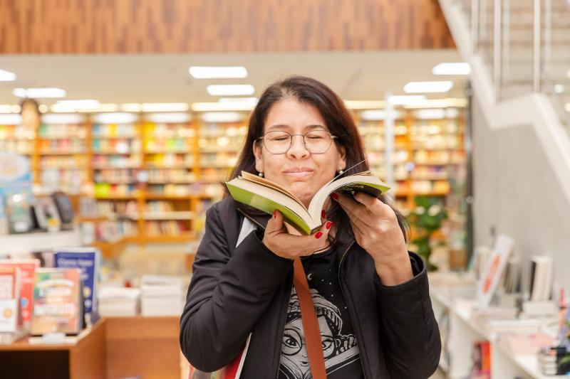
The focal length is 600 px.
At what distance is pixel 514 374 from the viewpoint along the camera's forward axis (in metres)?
2.94

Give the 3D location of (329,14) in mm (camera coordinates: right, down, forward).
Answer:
(494, -1943, 6609)

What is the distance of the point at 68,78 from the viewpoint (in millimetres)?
8258

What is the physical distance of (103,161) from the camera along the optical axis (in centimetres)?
1279

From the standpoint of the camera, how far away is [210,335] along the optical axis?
1.21 m

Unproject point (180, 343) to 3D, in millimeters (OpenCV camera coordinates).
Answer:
(-228, 336, 1303)

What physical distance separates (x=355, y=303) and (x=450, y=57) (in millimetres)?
6296

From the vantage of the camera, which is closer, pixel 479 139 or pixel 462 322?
pixel 462 322

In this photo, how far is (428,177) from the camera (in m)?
12.5

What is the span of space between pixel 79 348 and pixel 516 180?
299 cm

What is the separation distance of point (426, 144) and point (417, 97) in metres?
1.76

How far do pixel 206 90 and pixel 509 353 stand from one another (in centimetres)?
772

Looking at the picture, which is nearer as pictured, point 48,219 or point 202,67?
point 48,219

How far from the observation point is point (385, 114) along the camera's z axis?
8.30 meters

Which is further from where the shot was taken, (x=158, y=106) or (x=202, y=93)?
(x=158, y=106)

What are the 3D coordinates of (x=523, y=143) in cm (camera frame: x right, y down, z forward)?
(154, -29, 385)

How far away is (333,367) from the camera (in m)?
1.26

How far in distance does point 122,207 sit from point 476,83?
9528mm

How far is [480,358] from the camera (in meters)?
3.61

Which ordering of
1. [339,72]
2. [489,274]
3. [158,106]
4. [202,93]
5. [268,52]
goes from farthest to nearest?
[158,106]
[202,93]
[339,72]
[268,52]
[489,274]

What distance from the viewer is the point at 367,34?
21.6 ft

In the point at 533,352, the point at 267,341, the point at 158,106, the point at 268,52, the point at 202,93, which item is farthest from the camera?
the point at 158,106

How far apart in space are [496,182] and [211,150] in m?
8.70
